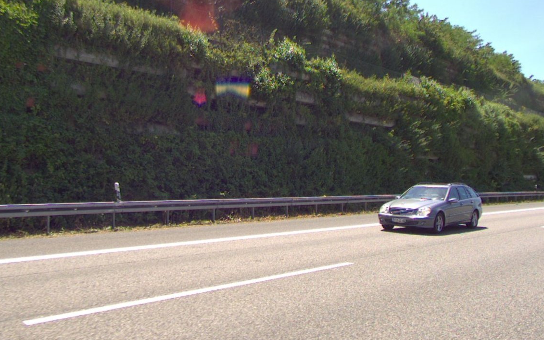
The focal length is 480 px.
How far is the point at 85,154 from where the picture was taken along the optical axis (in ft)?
50.7

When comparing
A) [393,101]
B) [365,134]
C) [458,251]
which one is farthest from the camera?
[393,101]

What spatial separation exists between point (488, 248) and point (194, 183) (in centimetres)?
1120

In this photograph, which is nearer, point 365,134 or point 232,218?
point 232,218

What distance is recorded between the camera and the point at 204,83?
2072 centimetres

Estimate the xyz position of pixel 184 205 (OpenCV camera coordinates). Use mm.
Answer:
(-2814, 1088, 15118)

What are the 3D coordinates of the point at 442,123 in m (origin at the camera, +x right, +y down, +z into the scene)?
(12.28, -3.24, 37.38)

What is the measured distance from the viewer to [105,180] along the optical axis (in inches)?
628

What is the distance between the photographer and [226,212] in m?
19.5

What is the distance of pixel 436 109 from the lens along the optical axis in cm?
3747

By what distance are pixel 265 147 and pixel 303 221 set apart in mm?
6804

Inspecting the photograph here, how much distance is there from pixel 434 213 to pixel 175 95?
418 inches

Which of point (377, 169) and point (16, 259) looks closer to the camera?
point (16, 259)

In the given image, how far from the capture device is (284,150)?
78.3 feet

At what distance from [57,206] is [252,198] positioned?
24.0ft

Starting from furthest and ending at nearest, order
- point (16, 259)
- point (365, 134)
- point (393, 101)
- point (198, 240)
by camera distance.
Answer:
point (393, 101)
point (365, 134)
point (198, 240)
point (16, 259)

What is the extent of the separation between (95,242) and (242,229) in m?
4.72

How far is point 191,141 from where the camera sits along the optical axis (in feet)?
64.2

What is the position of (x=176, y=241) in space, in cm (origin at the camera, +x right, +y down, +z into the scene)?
(-226, 163, 1105)

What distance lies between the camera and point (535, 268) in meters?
8.82

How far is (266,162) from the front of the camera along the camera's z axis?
22.4m

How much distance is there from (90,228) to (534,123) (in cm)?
5414
